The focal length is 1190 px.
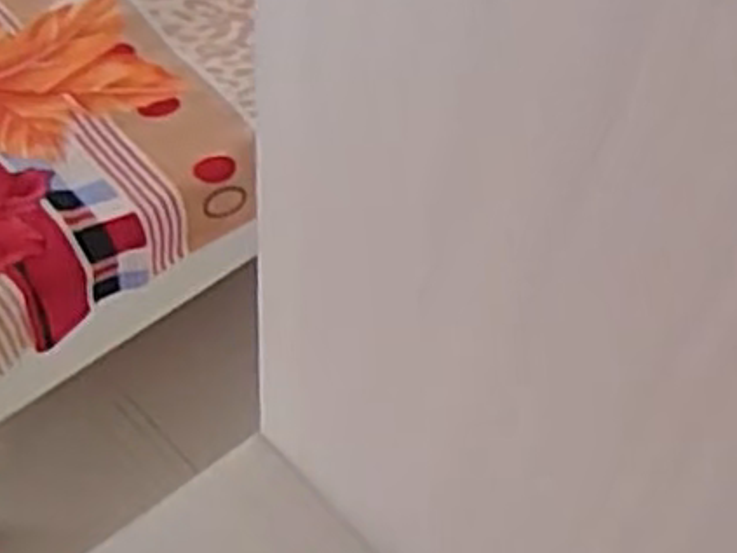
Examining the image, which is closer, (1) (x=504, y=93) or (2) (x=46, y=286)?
(1) (x=504, y=93)

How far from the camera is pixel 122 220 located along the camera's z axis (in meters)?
1.356

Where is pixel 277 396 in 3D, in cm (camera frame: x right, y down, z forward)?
(-5.6, 7.4, 73.2)

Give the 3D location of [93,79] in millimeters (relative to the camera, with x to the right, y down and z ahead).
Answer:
(-336, -238, 1475)

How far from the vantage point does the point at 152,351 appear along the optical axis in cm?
162.6

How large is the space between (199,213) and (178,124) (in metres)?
0.113

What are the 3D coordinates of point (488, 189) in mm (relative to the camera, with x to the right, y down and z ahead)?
(55, -39, 552)

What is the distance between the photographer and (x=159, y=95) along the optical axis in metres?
1.464

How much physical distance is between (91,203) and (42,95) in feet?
0.647

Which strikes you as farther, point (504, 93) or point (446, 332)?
point (446, 332)

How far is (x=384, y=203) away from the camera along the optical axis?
1.961 feet

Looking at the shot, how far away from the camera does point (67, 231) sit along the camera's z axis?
132.2cm

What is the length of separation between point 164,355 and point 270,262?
0.987 m

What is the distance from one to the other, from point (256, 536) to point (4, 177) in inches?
31.11

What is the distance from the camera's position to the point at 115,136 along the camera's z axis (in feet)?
4.657

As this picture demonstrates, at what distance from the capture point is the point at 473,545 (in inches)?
26.64

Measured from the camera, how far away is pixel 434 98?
1.785 ft

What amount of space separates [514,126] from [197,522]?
14.20 inches

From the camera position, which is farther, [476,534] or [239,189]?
[239,189]

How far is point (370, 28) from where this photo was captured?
538mm

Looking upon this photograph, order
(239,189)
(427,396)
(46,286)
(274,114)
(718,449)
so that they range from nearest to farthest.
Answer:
(718,449) → (274,114) → (427,396) → (46,286) → (239,189)

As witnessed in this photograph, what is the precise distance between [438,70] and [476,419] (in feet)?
0.660

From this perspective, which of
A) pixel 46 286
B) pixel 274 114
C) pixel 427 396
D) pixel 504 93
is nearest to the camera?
pixel 504 93
